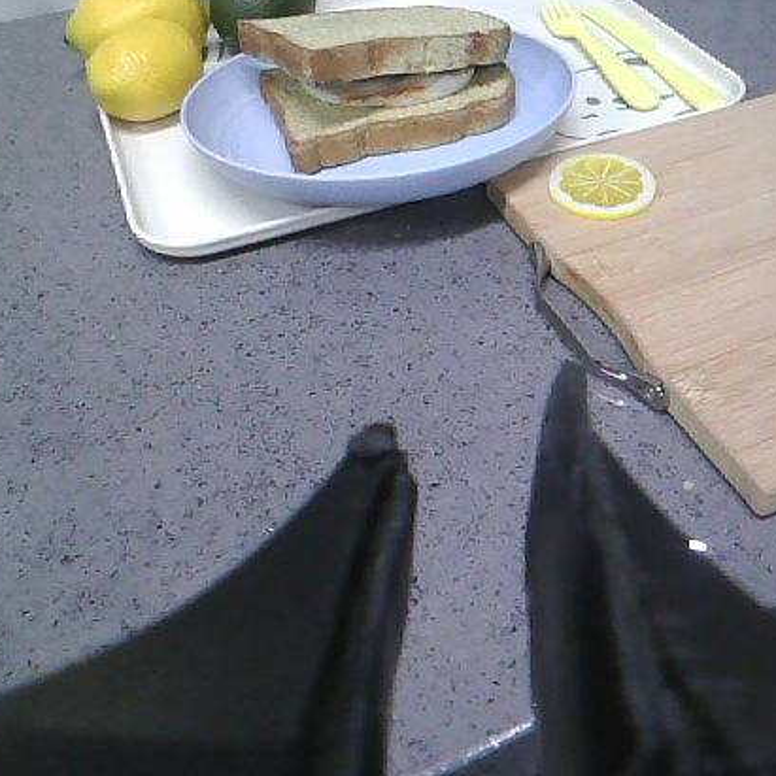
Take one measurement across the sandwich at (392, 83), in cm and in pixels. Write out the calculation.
True size ≈ 14.7 cm
Endpoints: (264, 98), (510, 71)
Size in pixels = √((510 − 264)² + (98 − 71)²) = 247 px
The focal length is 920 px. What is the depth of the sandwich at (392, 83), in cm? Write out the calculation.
Depth = focal length × true size / size in pixels = 920 × 14.7 / 247 = 54.8 cm
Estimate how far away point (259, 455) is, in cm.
37.9
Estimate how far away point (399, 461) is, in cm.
10.8
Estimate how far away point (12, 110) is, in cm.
59.6
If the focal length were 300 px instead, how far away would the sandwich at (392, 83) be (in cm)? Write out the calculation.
Depth = focal length × true size / size in pixels = 300 × 14.7 / 247 = 17.9 cm
